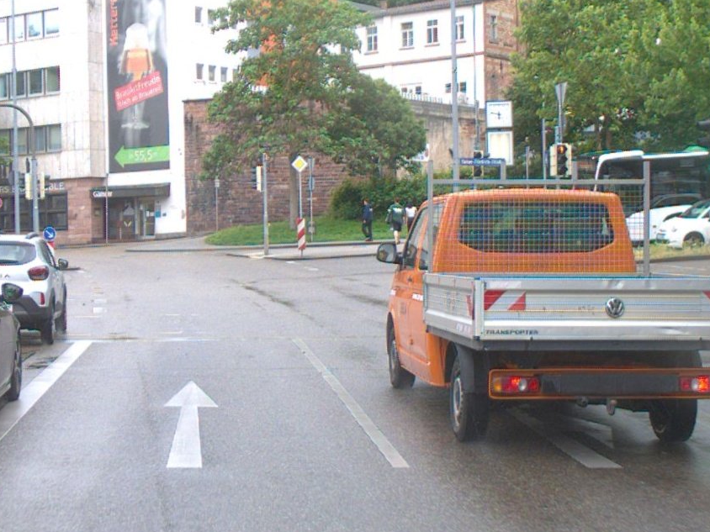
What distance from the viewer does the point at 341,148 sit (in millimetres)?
60994

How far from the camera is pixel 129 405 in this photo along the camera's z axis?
40.5 ft

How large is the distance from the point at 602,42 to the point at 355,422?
36499 mm

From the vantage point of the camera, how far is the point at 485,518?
7869 mm

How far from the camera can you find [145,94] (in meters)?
78.3

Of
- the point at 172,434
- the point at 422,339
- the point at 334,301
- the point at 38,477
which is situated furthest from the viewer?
the point at 334,301

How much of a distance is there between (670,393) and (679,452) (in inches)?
16.4

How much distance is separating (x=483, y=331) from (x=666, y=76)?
97.6ft

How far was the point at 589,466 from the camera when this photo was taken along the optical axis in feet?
31.1

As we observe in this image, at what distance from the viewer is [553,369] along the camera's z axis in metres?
10.8

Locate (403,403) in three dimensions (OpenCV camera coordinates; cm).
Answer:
(45, 124, 1289)

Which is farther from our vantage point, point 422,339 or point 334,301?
point 334,301

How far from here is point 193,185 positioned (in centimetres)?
7623

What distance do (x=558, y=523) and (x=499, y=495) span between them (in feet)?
3.50

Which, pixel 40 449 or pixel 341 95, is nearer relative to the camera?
pixel 40 449

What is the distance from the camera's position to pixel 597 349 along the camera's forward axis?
9.32 meters

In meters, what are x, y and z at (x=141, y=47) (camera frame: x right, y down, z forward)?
(-12.42, -12.17, 78.48)

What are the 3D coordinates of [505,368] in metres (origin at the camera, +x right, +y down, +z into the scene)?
(1.05, 0.69, 9.74)

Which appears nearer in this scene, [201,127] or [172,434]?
[172,434]

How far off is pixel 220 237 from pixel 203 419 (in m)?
52.3

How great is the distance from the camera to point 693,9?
3837 centimetres

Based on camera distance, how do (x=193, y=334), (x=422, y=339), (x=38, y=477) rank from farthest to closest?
(x=193, y=334) > (x=422, y=339) > (x=38, y=477)

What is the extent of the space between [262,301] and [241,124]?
37.0m
